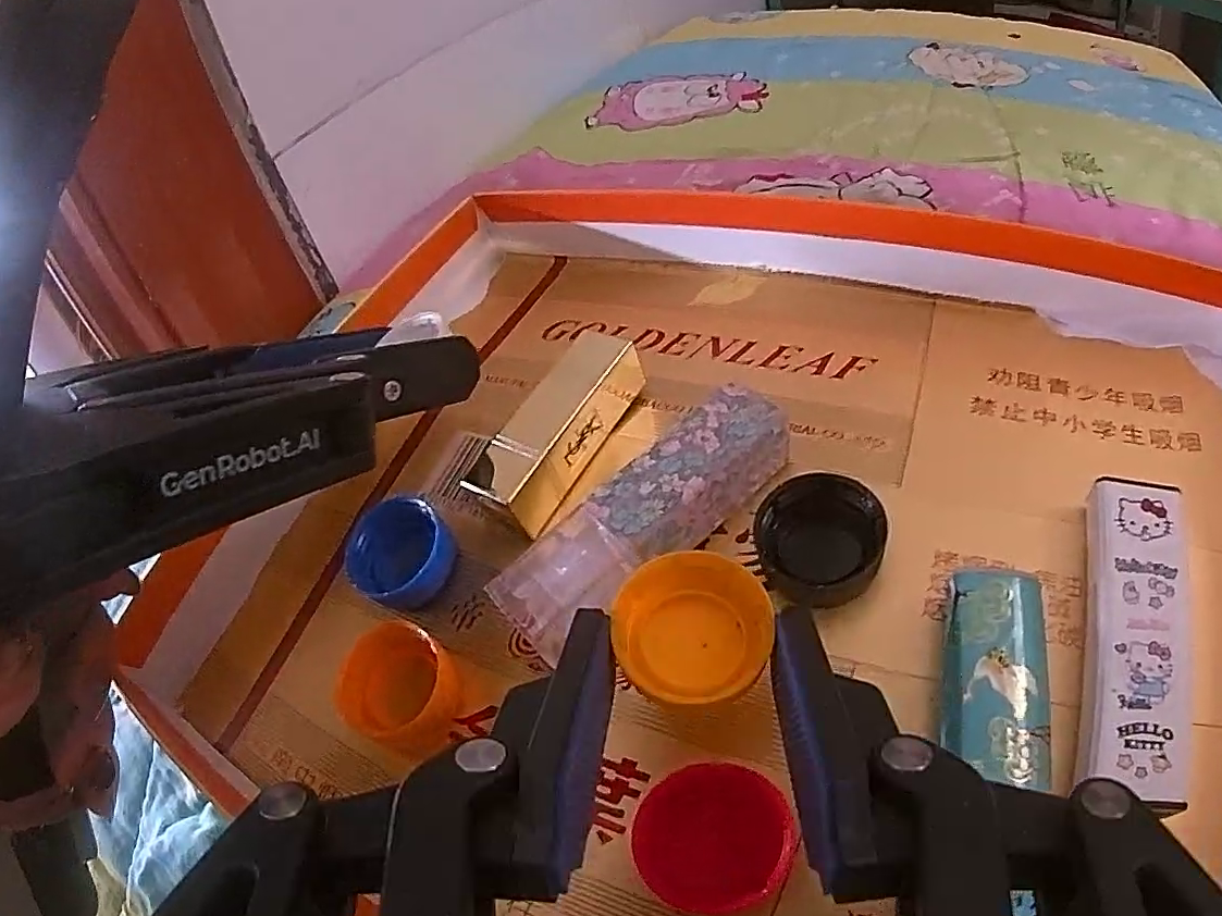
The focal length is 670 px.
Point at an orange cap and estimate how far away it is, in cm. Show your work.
Location: (693, 624)
Opposite edges: (692, 551), (692, 704)
Apparent span = 704 - 551 = 153 px
Actual span ≈ 2.9 cm
Depth = focal length × actual span / apparent span = 670 × 2.9 / 153 = 12.7 cm
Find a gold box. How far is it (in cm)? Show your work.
Location: (525, 472)
Opposite edges: (524, 400), (596, 452)
Apparent span = √((596 - 524)² + (452 - 400)²) = 89 px
Actual span ≈ 2.4 cm
Depth = focal length × actual span / apparent span = 670 × 2.4 / 89 = 18.1 cm
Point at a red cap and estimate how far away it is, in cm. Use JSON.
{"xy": [712, 836], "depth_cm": 11.5}
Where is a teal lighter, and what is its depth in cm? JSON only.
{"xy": [996, 634], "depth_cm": 12.3}
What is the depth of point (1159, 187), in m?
0.256
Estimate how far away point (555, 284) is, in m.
0.254
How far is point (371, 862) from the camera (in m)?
0.063
